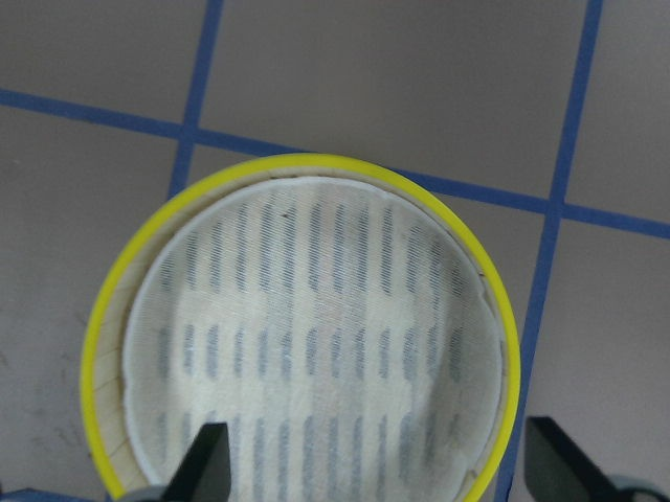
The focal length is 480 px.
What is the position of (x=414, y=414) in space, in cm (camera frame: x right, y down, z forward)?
(4.1, 9.5, 27.6)

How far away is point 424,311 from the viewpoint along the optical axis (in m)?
0.277

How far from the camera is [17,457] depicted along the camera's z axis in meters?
0.295

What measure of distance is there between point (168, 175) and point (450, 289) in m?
0.184

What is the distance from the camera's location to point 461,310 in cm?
27.5

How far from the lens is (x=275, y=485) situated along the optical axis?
27.5 cm

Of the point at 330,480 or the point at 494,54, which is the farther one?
the point at 494,54

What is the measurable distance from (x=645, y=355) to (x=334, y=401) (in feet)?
0.647

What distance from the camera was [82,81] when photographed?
298mm

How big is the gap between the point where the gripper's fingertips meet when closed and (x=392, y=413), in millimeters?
123

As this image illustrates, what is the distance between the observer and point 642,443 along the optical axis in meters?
0.302

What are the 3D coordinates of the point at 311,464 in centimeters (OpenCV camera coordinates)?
(-1.7, 12.4, 27.5)

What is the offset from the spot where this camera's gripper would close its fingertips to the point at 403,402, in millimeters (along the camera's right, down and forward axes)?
(25, 28, 117)

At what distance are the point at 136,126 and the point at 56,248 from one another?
0.090 m

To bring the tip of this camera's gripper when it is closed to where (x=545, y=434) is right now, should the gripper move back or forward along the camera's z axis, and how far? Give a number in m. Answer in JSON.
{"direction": "back", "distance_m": 0.028}

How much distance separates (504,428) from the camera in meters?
0.239

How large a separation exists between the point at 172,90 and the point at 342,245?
0.473 ft

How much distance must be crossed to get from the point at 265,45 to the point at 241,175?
0.106 meters

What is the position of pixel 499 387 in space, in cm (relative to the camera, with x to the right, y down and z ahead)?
(8.2, 7.2, 25.0)

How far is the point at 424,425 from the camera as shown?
0.904 ft

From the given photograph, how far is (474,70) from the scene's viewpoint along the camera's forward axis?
0.989 feet

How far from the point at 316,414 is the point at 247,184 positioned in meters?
0.136

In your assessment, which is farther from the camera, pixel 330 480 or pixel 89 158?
pixel 89 158

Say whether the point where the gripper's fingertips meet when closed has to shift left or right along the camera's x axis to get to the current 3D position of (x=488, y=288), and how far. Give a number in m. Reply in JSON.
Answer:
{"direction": "right", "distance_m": 0.064}

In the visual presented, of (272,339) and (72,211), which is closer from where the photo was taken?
(272,339)
